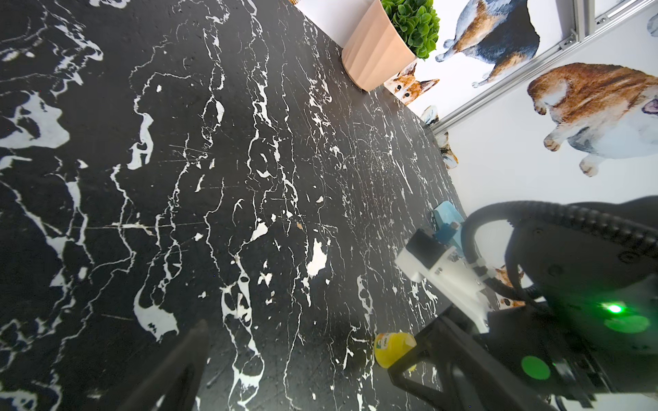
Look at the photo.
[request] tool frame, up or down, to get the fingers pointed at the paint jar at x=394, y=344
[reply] Down
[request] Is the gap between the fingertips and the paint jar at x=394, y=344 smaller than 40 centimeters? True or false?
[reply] True
